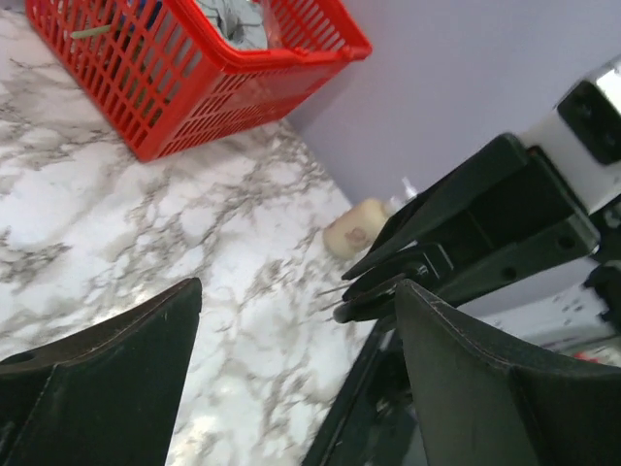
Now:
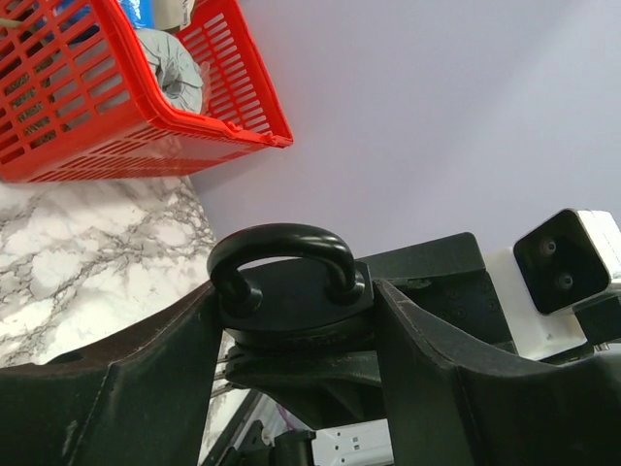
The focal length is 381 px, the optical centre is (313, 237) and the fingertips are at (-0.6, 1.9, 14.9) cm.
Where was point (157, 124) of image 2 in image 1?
[230, 71]
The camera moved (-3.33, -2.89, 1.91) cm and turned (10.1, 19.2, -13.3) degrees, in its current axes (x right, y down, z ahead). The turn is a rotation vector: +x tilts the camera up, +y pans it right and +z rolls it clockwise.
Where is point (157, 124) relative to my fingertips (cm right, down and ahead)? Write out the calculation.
Same point in image 1: (230, 71)
Lens distortion: small
With the camera's turn undone = (230, 71) rotated by (-10.1, -19.2, 13.3) degrees = (130, 101)
Disparity in x = 130 - 157 = -27 px
Pixels from centre = 130 - 313 = -183 px
Depth = (focal length * move right - pixels from centre * move ahead) / disparity = (381 * (-3.33) - (-183) * 1.91) / (-27) = (-1268.73 - (-349.53)) / (-27) = -919.2 / (-27) = 34.0 cm
Right of the camera = (x - centre x) * depth / focal length = (157 - 313) * 34.0 / 381 = -13.9 cm
Down from the camera = (y - centre y) * depth / focal length = (124 - 237) * 34.0 / 381 = -10.1 cm
From the fingertips = (right, down, depth) - fingertips = (-13.9, -10.1, 34.0) - (-0.6, 1.9, 14.9) = (-13.3, -12.0, 19.1) cm
If I closed now, would that point be between the fingertips? no
